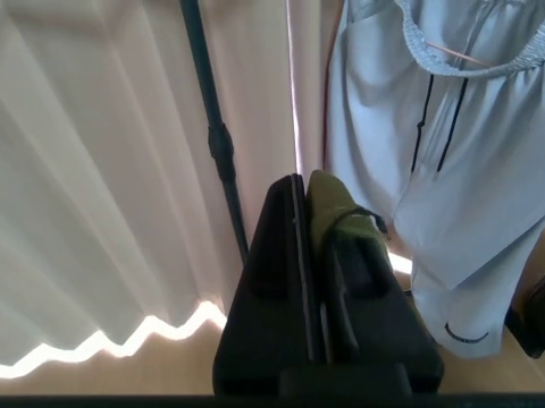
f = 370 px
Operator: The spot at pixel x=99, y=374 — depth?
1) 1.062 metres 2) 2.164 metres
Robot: 1
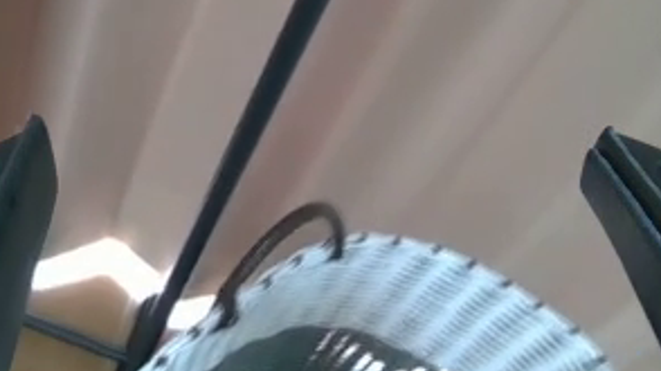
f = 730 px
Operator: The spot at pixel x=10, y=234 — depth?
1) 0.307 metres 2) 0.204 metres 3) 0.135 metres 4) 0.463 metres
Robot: 3
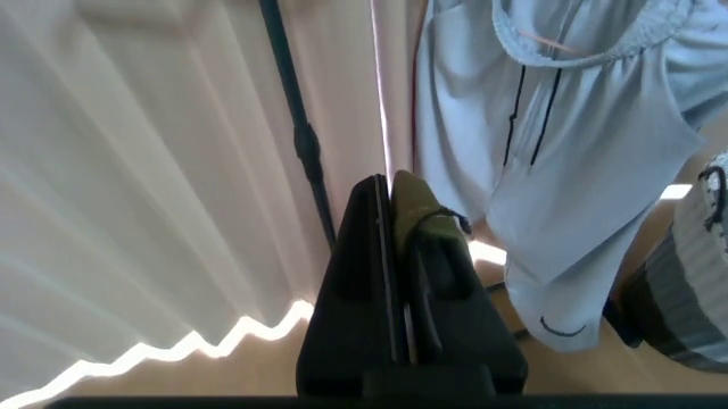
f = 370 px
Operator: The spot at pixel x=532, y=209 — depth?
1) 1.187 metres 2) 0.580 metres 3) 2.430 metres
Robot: 2
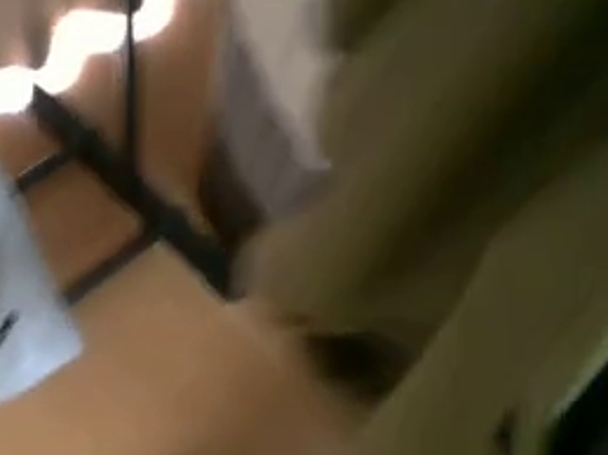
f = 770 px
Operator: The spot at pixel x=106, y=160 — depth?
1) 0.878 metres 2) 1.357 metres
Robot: 1
